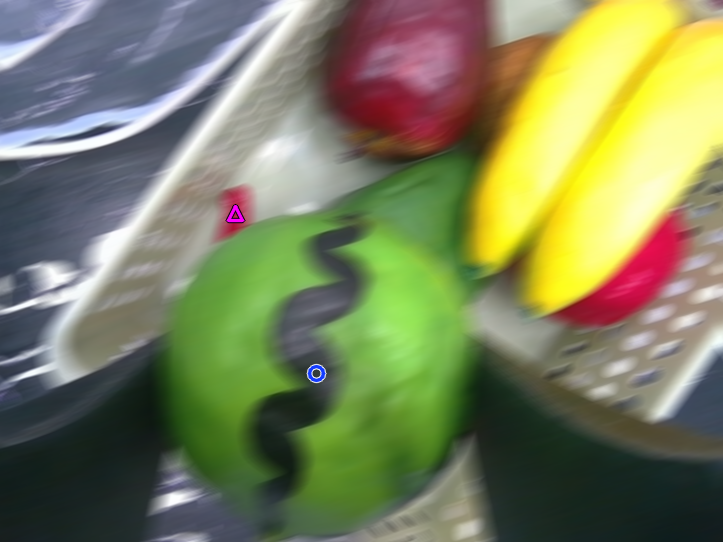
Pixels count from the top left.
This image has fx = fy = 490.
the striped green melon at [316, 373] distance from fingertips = 5 centimetres
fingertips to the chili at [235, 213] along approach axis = 10 centimetres
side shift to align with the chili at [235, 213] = left 4 centimetres
